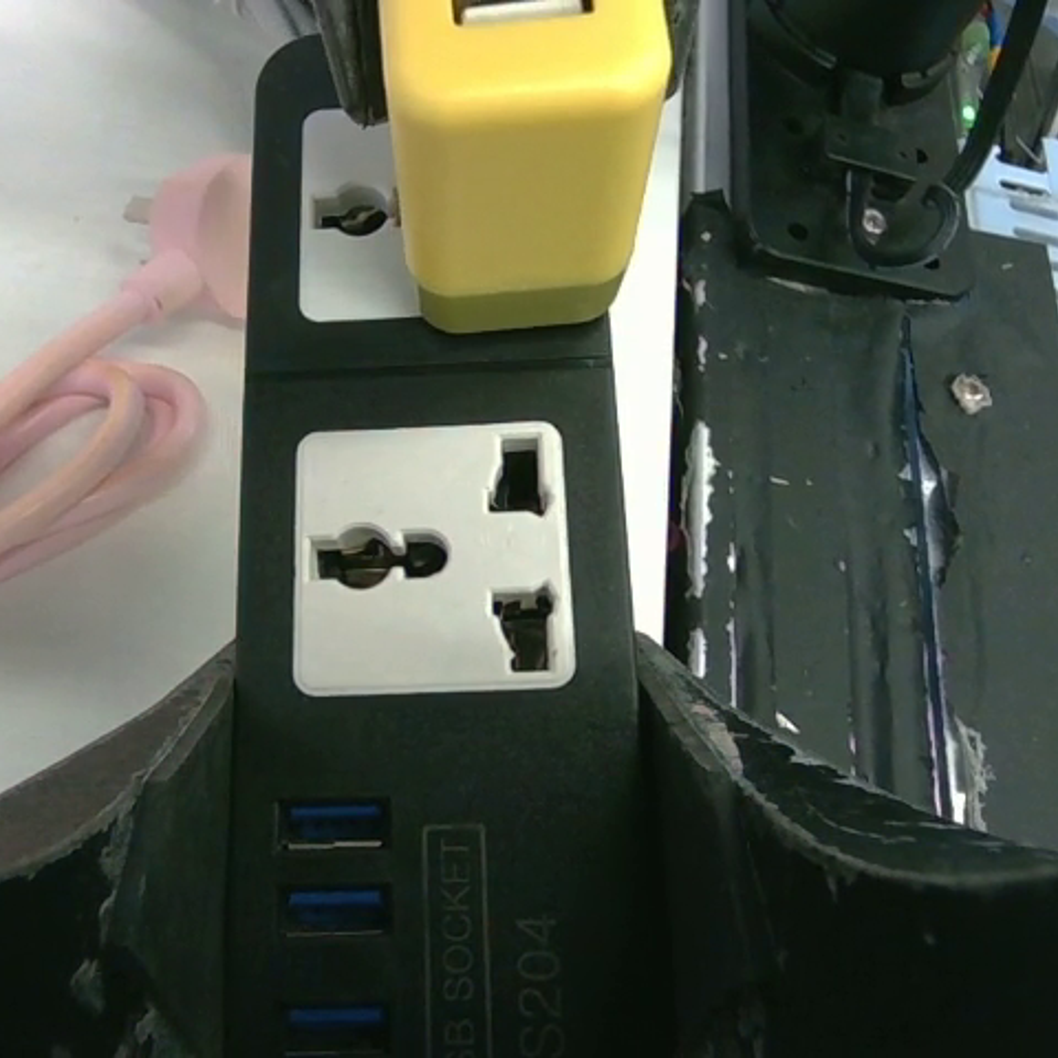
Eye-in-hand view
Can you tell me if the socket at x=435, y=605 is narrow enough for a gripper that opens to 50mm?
yes
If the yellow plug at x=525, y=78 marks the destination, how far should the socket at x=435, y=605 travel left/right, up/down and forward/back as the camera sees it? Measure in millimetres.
9 right, 48 up, 33 back
